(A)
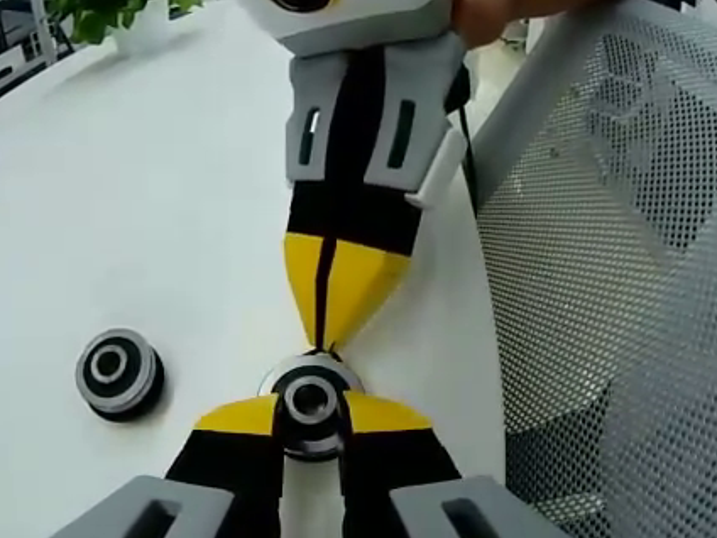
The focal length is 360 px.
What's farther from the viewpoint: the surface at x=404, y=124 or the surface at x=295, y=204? the surface at x=295, y=204
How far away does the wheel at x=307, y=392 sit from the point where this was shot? 13.2 cm
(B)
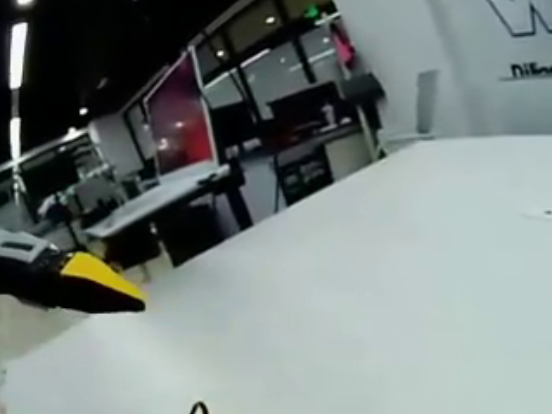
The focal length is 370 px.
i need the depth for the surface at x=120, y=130 498.4 cm
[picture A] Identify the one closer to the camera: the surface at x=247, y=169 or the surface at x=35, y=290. the surface at x=35, y=290
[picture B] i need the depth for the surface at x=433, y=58 201.7 cm
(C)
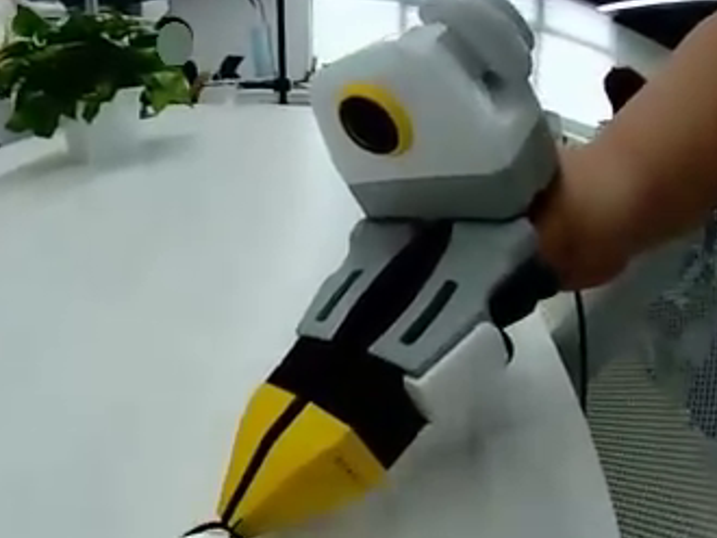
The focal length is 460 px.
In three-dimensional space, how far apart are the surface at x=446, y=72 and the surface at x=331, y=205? 37.9 cm
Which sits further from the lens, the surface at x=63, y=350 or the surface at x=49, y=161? the surface at x=49, y=161
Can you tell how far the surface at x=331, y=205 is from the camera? 50.6 cm
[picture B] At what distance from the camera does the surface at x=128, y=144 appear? 504.3 cm
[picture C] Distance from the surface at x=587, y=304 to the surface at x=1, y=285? 43.8 cm
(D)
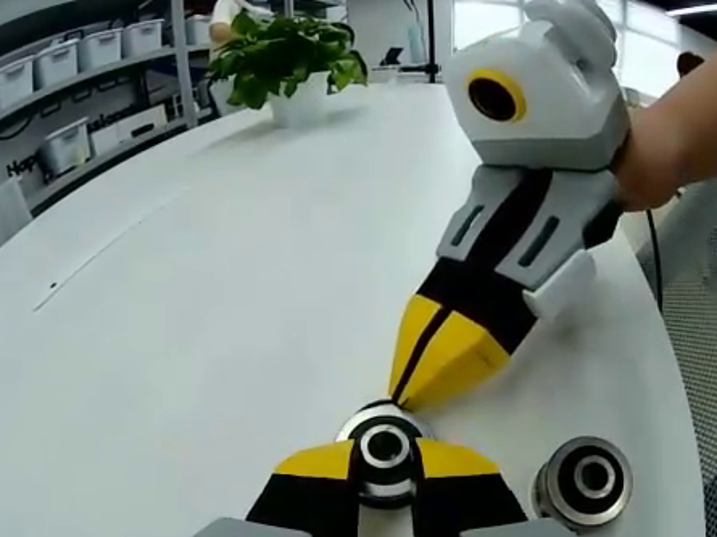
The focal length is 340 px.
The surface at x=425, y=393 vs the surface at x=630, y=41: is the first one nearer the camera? yes
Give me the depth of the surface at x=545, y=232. 12.0 cm
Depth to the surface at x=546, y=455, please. 12.1 cm
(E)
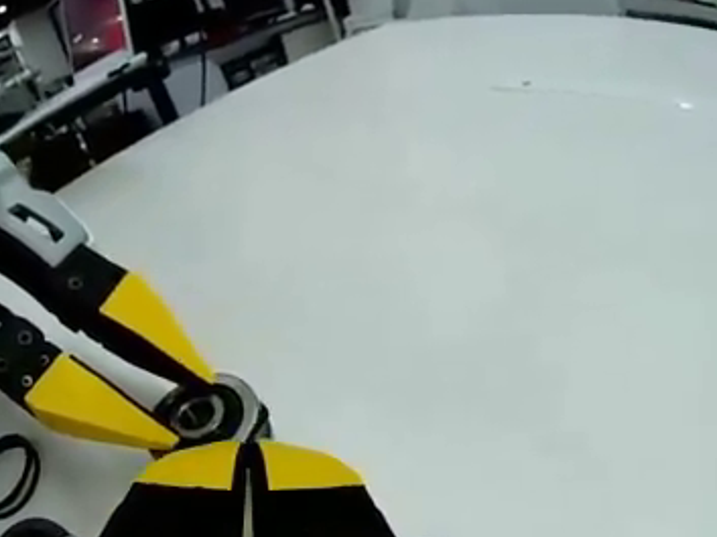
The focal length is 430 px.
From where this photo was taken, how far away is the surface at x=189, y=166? 37.8 cm
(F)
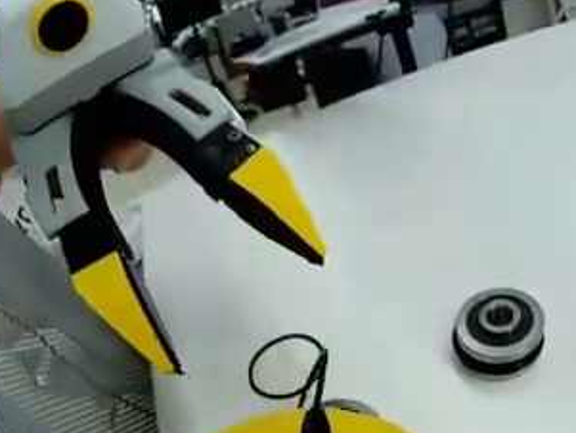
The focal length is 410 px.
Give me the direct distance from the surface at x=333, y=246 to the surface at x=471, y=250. 9.6 cm
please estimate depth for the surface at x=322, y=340 21.1 cm
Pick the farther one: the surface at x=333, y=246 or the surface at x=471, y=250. the surface at x=333, y=246
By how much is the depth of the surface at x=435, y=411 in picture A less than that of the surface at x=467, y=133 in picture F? 21.2 cm
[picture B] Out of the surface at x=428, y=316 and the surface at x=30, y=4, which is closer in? the surface at x=428, y=316
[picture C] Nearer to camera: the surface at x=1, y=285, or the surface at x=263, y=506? the surface at x=263, y=506
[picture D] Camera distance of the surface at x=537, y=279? 11.1 cm
